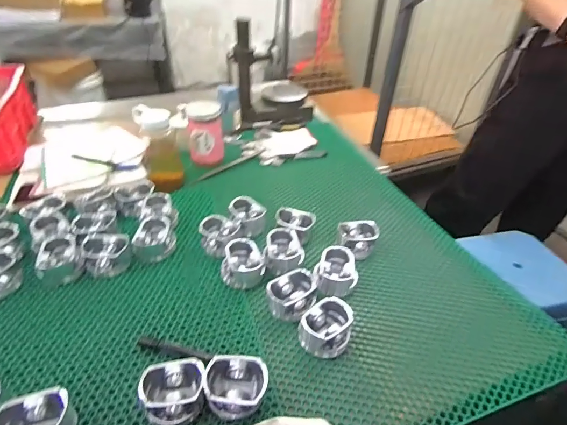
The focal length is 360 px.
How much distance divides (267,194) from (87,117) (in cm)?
77.2

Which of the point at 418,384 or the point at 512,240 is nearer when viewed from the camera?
the point at 418,384

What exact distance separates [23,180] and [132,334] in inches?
21.29

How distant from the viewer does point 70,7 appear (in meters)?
1.952

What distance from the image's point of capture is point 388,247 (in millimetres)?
728

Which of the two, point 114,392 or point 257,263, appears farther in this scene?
point 257,263

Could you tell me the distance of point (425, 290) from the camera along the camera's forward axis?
2.133 feet

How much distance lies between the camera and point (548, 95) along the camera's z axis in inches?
38.67

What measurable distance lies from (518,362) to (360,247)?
29.8cm

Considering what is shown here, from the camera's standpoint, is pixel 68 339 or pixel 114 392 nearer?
pixel 114 392

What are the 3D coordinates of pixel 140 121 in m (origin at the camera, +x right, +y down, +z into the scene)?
(-0.302, -0.192, 0.768)

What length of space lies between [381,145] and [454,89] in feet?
1.275

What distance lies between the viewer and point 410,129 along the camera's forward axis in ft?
5.433

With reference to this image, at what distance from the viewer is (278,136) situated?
1029mm

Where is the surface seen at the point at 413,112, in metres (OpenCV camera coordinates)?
(0.580, -0.444, 1.614)

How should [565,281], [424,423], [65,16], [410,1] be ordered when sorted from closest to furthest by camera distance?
[424,423] < [565,281] < [410,1] < [65,16]

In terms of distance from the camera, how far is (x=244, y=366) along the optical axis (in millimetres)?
466

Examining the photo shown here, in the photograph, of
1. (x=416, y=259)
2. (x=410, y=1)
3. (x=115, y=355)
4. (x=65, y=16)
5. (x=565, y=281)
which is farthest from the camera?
(x=65, y=16)

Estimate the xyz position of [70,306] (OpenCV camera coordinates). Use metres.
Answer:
(-0.343, 0.151, 0.584)

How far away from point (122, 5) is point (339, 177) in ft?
6.096

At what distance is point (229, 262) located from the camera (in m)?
0.621

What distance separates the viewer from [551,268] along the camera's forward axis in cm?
99.5

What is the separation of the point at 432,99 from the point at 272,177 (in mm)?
1047
